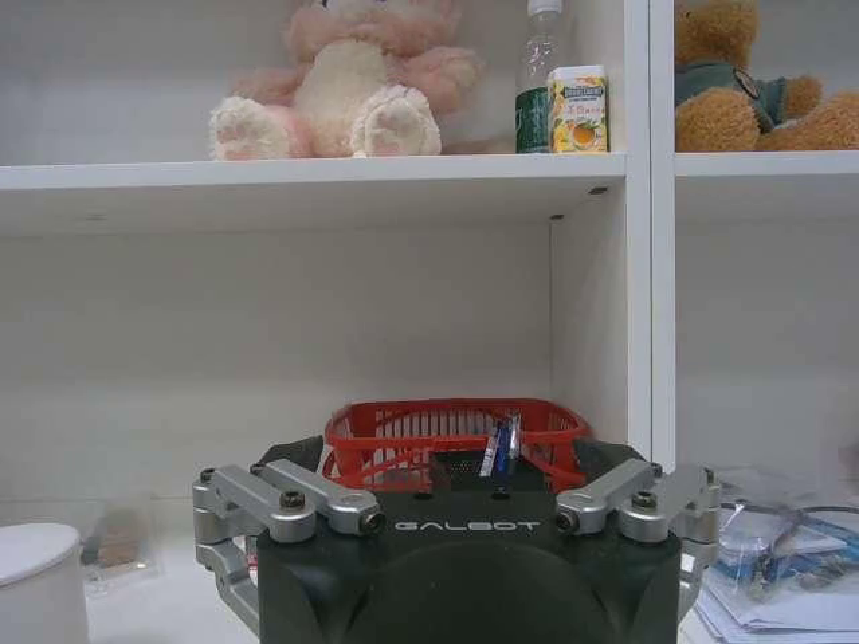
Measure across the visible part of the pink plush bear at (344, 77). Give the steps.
Real span ≈ 23.8 cm
Edges: (242, 80), (478, 74)
Span in the image = √((478 − 242)² + (80 − 74)²) = 236 px
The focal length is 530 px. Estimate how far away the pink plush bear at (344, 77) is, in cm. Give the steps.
Distance from the camera = focal length × real span / span in the image = 530 × 23.8 / 236 = 53.4 cm
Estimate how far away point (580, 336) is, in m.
0.524
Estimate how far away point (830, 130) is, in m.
0.445
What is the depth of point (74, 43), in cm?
62.3
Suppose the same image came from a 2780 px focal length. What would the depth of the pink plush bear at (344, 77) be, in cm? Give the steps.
Distance from the camera = focal length × real span / span in the image = 2780 × 23.8 / 236 = 280.4 cm
